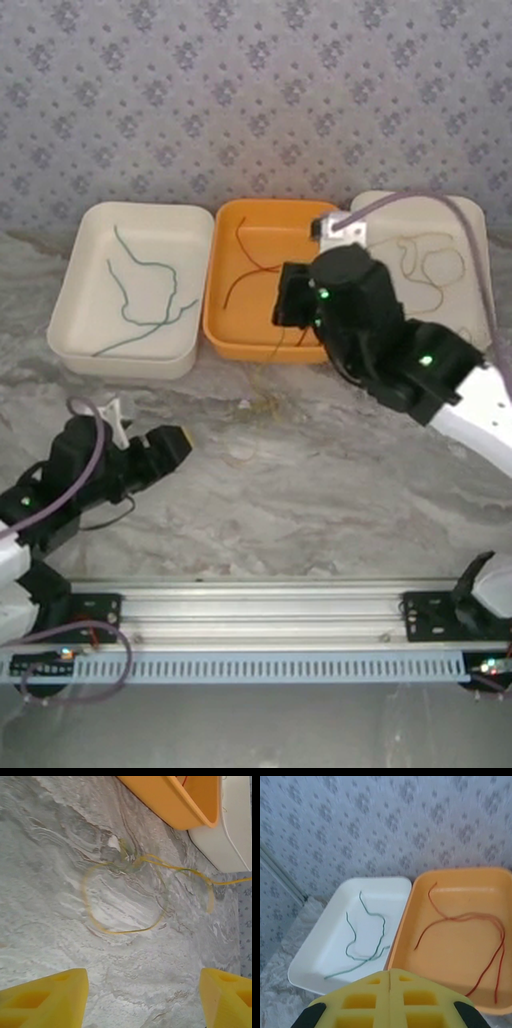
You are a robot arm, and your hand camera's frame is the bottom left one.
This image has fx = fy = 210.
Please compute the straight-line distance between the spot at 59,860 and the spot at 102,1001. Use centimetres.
The distance is about 15.3cm.

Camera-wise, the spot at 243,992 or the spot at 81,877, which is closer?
The spot at 243,992 is closest.

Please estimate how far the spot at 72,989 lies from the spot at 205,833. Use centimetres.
My estimate is 39.1cm.

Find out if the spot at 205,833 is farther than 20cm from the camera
yes

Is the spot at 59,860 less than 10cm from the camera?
no

